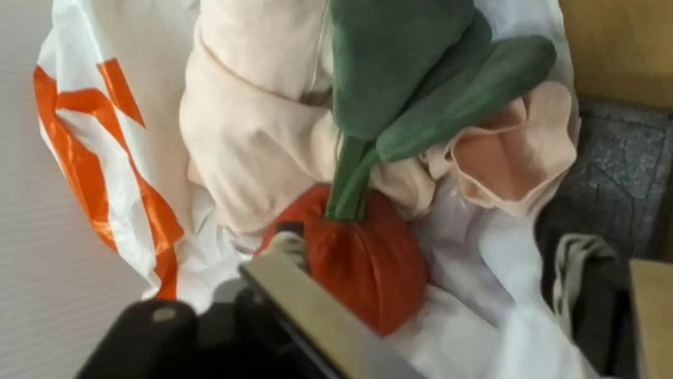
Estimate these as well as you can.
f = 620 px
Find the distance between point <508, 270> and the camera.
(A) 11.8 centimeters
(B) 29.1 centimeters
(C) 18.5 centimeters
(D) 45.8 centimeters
B

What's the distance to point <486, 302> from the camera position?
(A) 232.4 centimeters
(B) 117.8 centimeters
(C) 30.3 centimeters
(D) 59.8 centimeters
C

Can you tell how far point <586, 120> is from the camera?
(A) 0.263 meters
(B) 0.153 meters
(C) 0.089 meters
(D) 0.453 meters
A

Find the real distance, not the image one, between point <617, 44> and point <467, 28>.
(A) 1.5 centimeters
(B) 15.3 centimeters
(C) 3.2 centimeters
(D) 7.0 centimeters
D

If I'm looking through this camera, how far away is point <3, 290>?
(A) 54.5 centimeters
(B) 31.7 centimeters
B

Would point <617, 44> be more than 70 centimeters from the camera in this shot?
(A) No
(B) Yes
A

